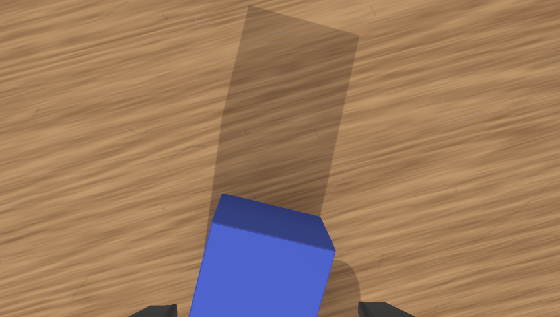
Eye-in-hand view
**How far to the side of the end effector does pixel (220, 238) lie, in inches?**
0.9 in left

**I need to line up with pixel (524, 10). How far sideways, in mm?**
149 mm right

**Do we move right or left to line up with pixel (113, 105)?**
Left

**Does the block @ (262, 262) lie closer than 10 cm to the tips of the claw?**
Yep

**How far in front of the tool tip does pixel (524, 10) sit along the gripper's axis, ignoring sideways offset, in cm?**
11.2 cm

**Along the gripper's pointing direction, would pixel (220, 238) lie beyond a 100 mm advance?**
Nope

